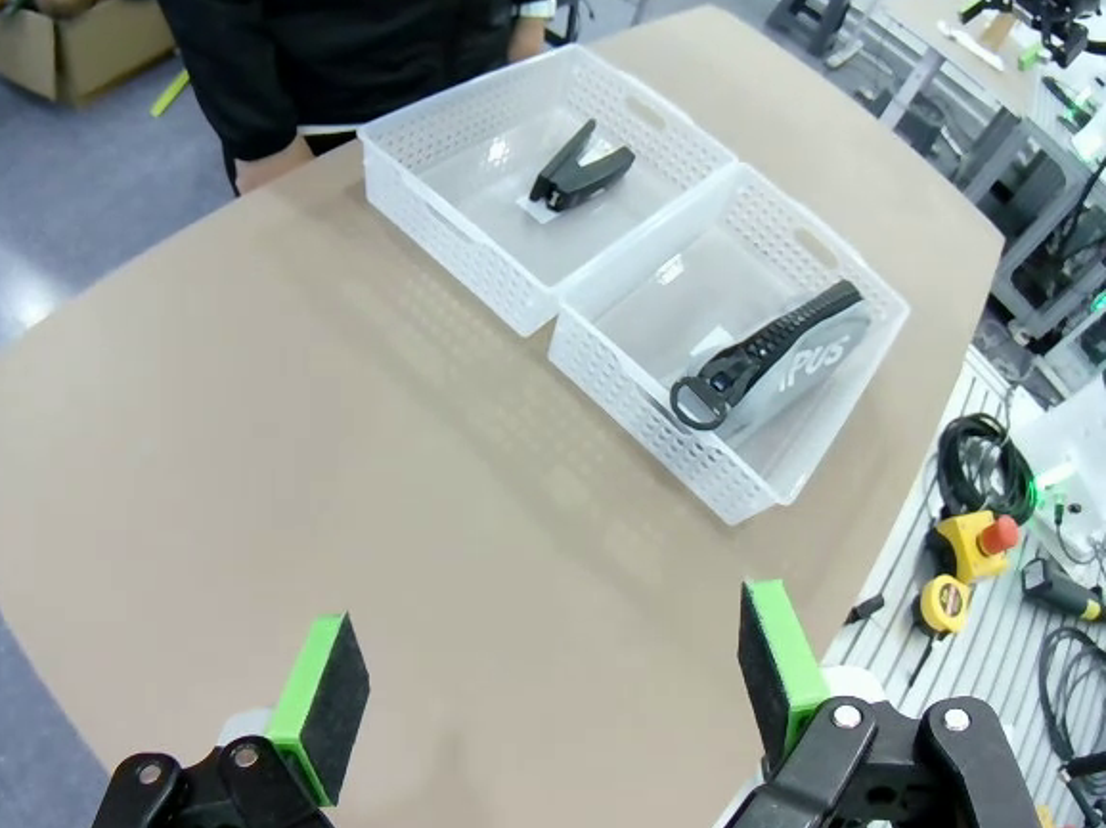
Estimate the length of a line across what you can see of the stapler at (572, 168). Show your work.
Physical size ≈ 5.4 cm
Edge pixels: (557, 155), (601, 192)
Size in pixels = sqrt((601 - 557)^2 + (192 - 155)^2) = 57 px
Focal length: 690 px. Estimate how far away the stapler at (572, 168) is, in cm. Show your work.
Depth = focal length * physical size / size in pixels = 690 * 5.4 / 57 = 65.4 cm
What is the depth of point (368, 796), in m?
0.361
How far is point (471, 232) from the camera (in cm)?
49.1
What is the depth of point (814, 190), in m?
0.742
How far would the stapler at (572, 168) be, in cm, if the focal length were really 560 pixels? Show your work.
Depth = focal length * physical size / size in pixels = 560 * 5.4 / 57 = 53.1 cm
